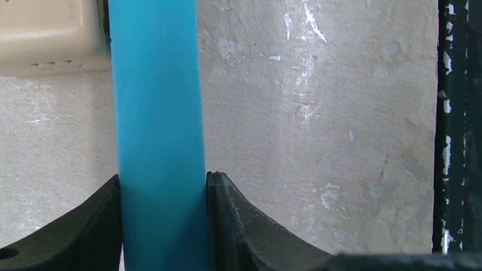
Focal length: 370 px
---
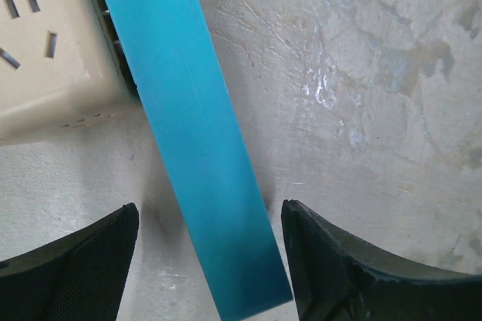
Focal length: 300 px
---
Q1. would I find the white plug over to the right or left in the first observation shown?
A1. left

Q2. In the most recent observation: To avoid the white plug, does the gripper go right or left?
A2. right

